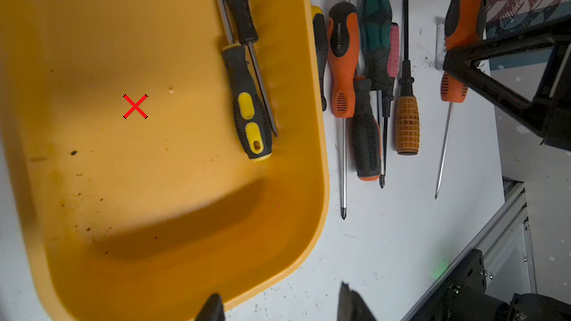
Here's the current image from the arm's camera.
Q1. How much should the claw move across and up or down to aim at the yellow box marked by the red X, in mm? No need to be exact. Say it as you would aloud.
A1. Ninety-six millimetres to the left, seventeen millimetres up

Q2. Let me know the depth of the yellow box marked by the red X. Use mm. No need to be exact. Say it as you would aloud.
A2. One hundred ninety-four millimetres

